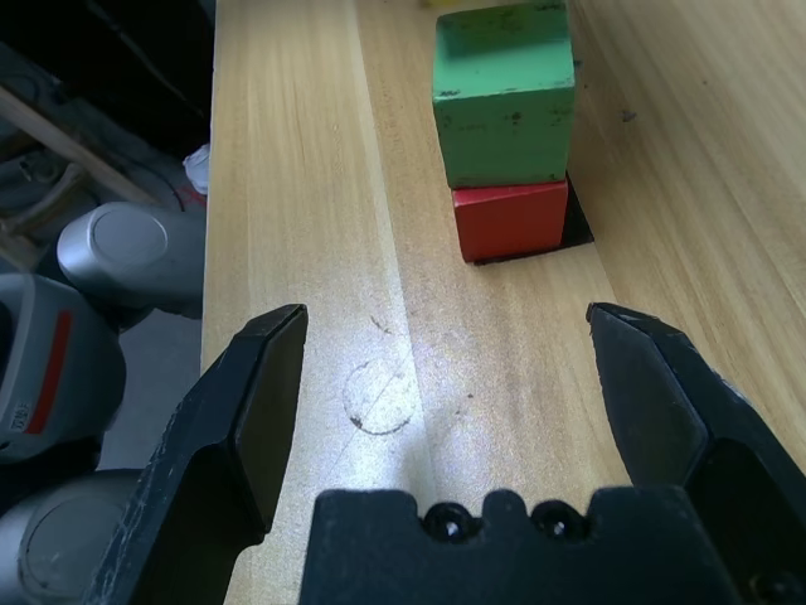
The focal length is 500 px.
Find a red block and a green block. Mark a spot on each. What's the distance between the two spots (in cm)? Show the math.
Red block: pixel (510, 218), depth ≈ 18.1 cm
Green block: pixel (504, 95), depth ≈ 13.8 cm
Gap across the image ≈ 3.0 cm
Depth gap = 18.1 − 13.8 = 4.3 cm
Total distance = √(gap across the image² + depth gap²) = √(3.0² + 4.3²) = 5.2 cm
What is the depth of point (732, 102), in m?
0.217
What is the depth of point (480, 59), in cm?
14.6
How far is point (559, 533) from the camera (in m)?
0.061
